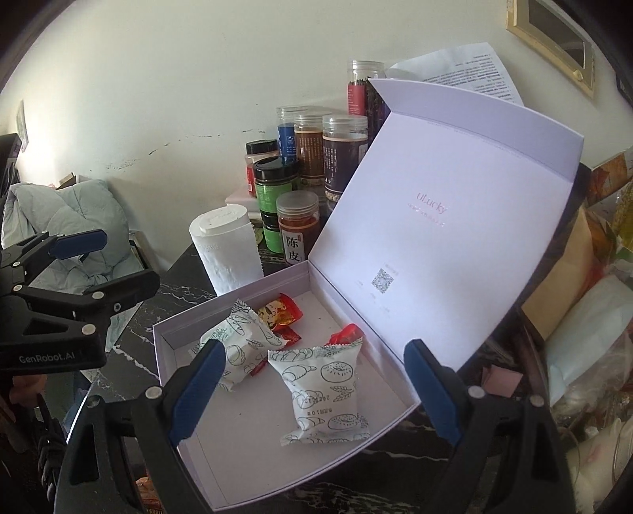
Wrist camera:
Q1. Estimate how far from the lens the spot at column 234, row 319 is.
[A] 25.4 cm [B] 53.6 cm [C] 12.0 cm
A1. A

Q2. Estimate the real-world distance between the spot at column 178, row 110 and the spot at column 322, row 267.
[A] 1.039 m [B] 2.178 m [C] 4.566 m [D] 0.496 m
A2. D

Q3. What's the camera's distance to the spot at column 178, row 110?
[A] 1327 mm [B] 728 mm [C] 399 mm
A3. C

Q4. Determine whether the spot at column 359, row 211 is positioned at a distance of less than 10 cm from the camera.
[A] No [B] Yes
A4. A

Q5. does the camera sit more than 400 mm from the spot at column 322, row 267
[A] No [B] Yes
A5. A

